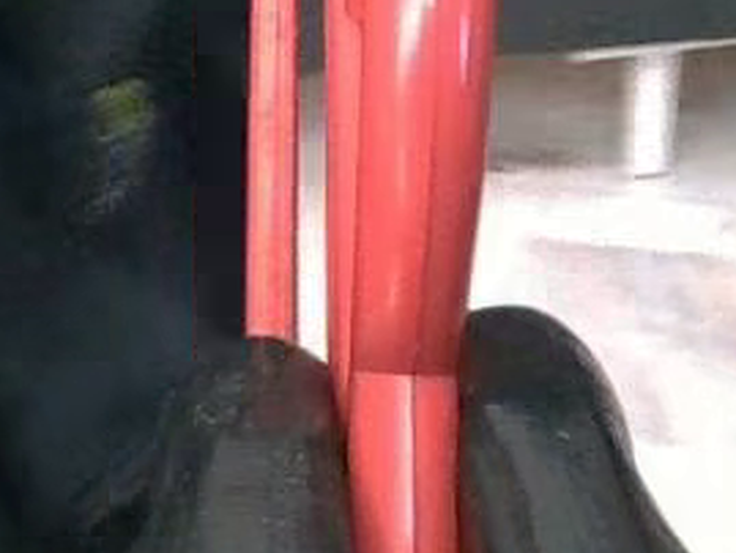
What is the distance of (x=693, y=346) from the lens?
1067mm

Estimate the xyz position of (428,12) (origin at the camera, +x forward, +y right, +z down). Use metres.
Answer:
(0.072, 0.004, -0.017)

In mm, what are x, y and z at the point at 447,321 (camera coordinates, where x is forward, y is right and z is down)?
(74, 5, 3)

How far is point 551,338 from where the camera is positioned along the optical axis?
0.264 feet

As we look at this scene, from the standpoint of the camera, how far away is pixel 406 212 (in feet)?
0.23

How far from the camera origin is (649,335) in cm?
108.3

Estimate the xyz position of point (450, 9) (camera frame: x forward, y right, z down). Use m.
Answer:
(0.072, 0.005, -0.017)

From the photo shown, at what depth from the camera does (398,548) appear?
2.75 inches

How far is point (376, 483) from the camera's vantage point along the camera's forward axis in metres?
0.07

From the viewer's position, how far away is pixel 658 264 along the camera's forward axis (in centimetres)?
115.1

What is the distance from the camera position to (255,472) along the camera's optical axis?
0.07m

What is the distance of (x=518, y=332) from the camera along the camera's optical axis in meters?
0.08
